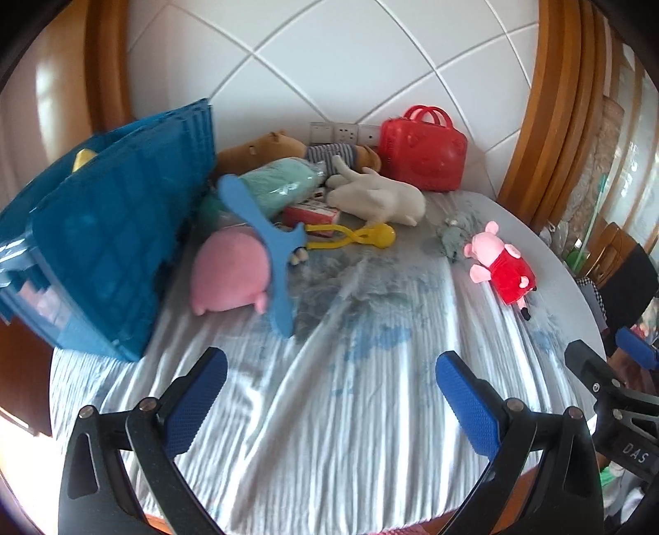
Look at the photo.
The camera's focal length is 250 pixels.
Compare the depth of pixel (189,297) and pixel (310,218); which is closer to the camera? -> Pixel (189,297)
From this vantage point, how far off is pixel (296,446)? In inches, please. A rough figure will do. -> 11 inches
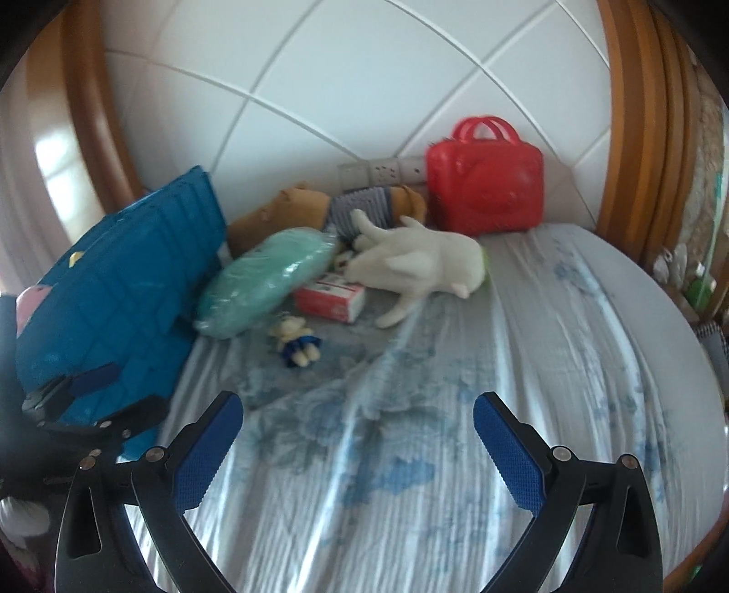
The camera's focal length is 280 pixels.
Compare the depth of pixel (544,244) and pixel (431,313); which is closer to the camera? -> Pixel (431,313)
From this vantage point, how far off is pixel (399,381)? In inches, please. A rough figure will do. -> 16 inches
